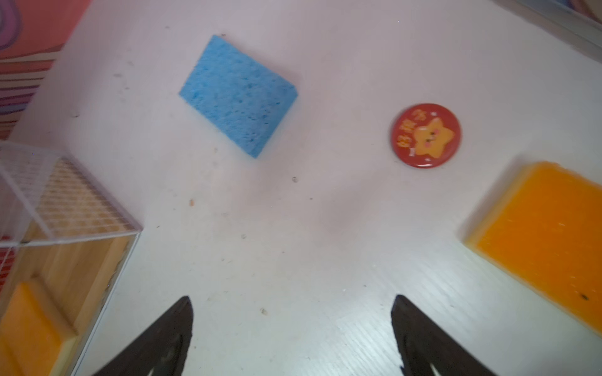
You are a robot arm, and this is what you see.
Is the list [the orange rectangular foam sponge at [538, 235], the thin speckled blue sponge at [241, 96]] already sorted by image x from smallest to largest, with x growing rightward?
no

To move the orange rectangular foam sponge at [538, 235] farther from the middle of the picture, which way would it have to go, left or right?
right

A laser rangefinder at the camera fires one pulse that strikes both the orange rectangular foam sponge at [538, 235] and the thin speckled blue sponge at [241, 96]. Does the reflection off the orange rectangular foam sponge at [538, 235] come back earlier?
yes

